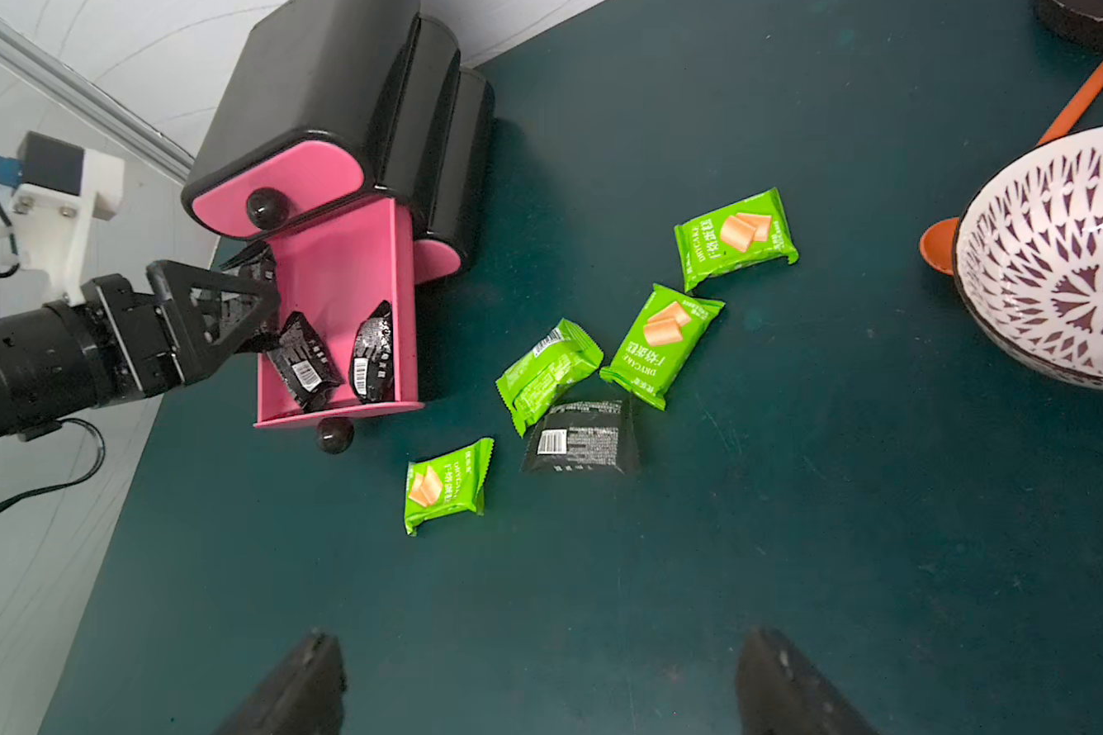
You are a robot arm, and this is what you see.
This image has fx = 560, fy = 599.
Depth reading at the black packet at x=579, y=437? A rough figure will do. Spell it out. fifteen inches
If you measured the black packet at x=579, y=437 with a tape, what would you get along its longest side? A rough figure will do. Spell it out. three inches
